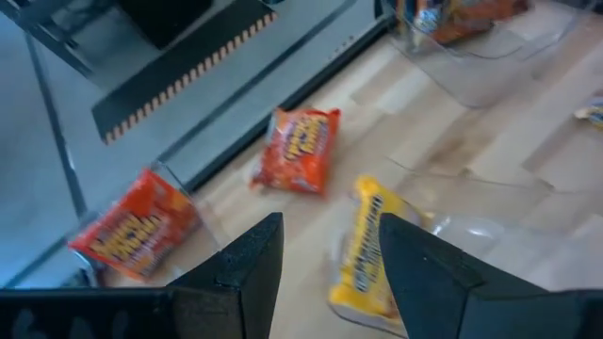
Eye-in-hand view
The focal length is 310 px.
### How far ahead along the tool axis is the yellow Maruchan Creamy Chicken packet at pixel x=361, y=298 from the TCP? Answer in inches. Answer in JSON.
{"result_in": 5.3}

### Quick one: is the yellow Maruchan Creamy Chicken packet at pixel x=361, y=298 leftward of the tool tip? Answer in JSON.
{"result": false}

